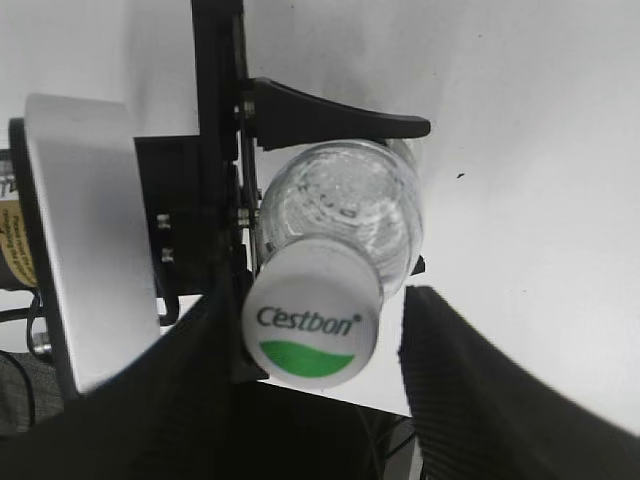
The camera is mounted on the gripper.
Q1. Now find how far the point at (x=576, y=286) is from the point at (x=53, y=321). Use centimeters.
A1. about 26.2cm

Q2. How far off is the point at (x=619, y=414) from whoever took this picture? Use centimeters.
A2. about 30.1cm

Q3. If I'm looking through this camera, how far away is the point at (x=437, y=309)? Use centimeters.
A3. about 10.3cm

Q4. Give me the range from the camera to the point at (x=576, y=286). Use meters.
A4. about 0.279m

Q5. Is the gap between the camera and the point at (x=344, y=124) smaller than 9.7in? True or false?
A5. true

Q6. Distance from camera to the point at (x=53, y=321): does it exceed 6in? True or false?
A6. false

